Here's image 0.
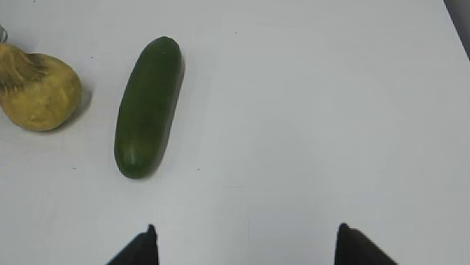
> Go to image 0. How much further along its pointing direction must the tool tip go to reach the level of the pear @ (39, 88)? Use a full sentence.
Moving straight along its axis, the tool tip reaches the level of the pear @ (39, 88) after 28.3 cm.
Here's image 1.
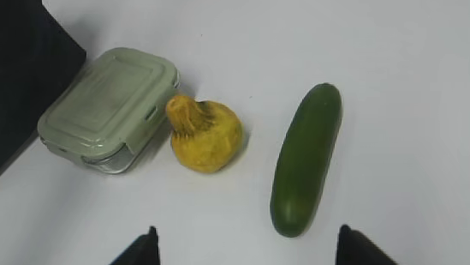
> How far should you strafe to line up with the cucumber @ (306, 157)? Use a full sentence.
Laterally, the cucumber @ (306, 157) lies away from the gripper tips by 6.0 cm to the right.
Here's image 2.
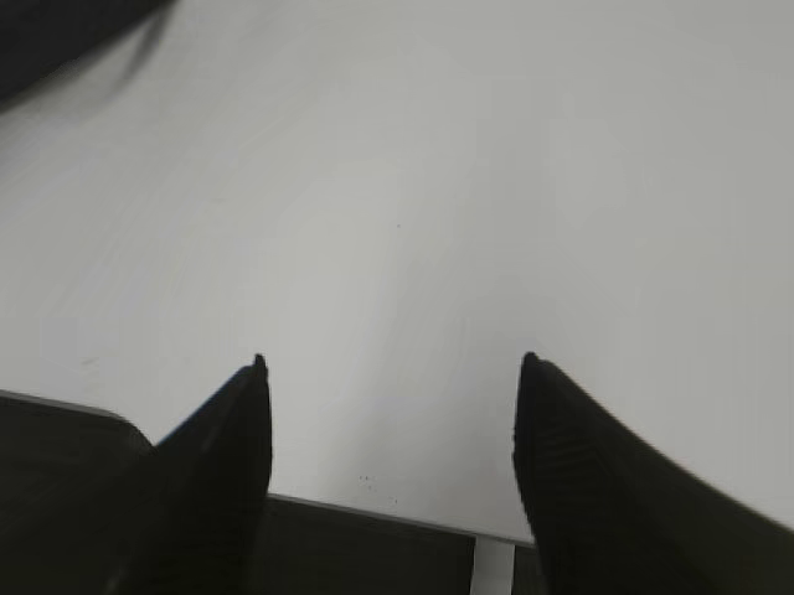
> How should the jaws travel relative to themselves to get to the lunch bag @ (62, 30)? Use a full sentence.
From the current fingertip position, the lunch bag @ (62, 30) is reached by moving 21.7 cm to the left, 5.2 cm up and 35.3 cm forward.
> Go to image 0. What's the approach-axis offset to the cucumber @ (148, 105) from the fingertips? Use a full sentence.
Only counting the approach direction, the cucumber @ (148, 105) is forward of the fingertip plane by 29.0 cm.
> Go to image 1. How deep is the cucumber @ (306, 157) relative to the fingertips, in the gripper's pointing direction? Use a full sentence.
Along the tool axis, the cucumber @ (306, 157) sits beyond the tool tip by 25.9 cm.
